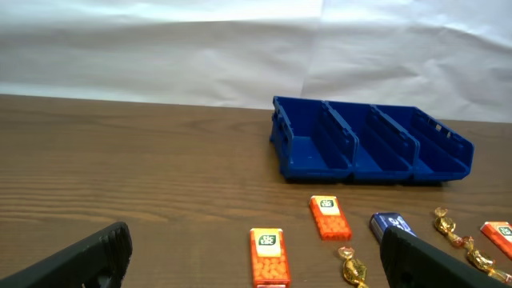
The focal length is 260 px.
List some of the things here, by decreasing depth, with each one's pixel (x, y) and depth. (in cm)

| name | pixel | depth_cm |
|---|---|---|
| blue plastic bin | [310, 142] | 50.9 |
| blue plastic bin | [386, 150] | 44.5 |
| blue plastic bin | [444, 154] | 44.2 |
| gold wrapped candy | [446, 226] | 34.0 |
| orange tic tac box | [331, 222] | 32.2 |
| dark blue small box | [379, 222] | 32.1 |
| gold wrapped candy | [354, 270] | 26.9 |
| orange tic tac box | [270, 262] | 26.7 |

